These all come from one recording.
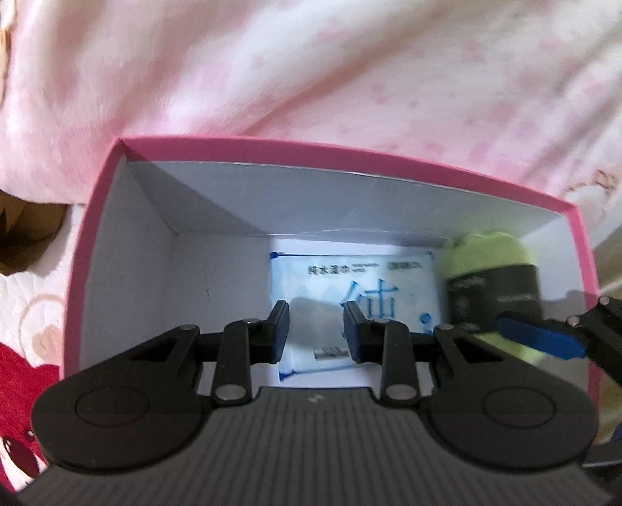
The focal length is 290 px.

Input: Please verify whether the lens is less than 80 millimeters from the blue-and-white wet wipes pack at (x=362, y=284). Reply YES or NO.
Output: NO
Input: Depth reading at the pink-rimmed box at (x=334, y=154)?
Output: Depth: 116 millimeters.
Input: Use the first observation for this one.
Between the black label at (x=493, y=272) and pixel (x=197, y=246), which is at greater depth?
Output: Looks like pixel (x=197, y=246).
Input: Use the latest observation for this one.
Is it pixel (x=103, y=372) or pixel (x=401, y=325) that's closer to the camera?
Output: Pixel (x=103, y=372) is the nearer one.
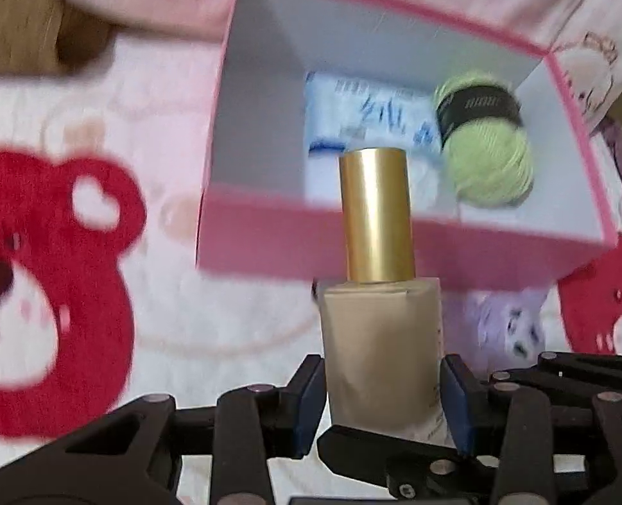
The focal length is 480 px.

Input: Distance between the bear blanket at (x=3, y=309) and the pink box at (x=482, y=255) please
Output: roughly 315 millimeters
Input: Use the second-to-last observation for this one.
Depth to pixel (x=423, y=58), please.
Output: That's 112 millimeters.
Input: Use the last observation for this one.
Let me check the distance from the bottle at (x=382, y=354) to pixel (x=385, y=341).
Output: Around 5 millimeters, point to point.
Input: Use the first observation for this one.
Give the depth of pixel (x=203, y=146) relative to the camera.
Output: Somewhere near 107 millimeters.
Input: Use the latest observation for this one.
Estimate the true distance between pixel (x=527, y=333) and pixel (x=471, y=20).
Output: The distance is about 255 millimeters.
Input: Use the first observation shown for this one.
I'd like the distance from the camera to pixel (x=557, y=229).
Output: About 159 millimeters from the camera.
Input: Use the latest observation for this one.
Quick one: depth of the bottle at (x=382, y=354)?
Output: The bottle at (x=382, y=354) sits about 147 millimeters away.
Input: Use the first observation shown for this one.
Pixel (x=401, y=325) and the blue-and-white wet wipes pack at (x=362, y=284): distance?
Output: Straight line: 91 millimeters.
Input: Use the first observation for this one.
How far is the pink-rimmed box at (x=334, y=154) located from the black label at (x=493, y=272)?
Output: Somewhere around 123 millimeters.
